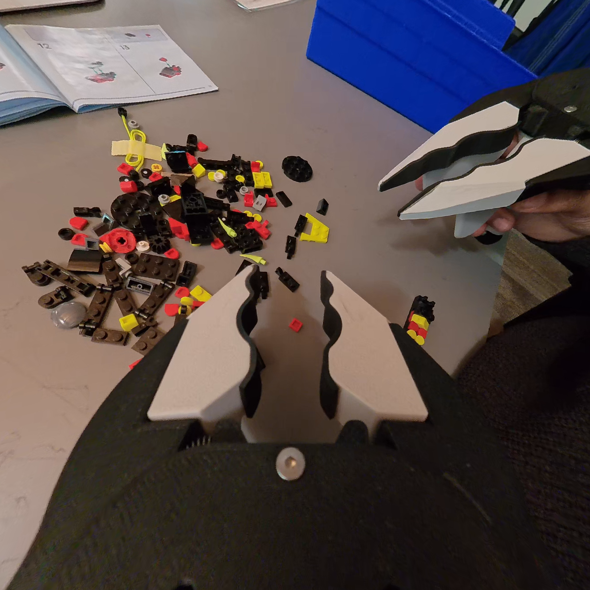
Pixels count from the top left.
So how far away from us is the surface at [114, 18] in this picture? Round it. 26 centimetres
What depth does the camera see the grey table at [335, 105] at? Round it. 32 centimetres
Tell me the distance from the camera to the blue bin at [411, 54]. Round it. 31 centimetres
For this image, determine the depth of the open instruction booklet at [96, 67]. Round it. 22 centimetres
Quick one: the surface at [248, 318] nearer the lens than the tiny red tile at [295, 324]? yes
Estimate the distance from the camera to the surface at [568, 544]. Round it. 13 centimetres
